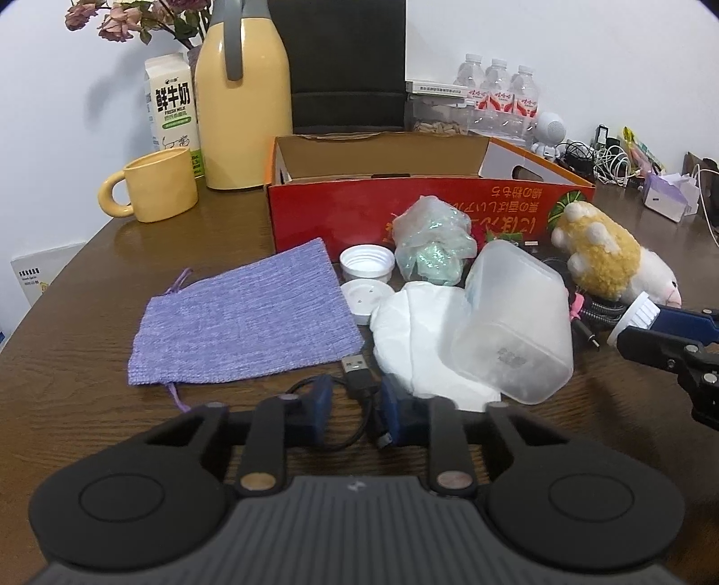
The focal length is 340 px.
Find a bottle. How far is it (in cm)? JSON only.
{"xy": [243, 68], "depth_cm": 33.0}
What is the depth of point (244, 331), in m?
0.200
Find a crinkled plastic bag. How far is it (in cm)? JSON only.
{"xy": [432, 240], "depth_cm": 20.7}
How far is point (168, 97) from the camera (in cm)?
39.9
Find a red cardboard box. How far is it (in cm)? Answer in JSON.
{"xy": [340, 190], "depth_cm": 23.1}
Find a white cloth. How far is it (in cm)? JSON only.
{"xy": [413, 323], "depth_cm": 18.5}
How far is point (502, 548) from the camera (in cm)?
3.9
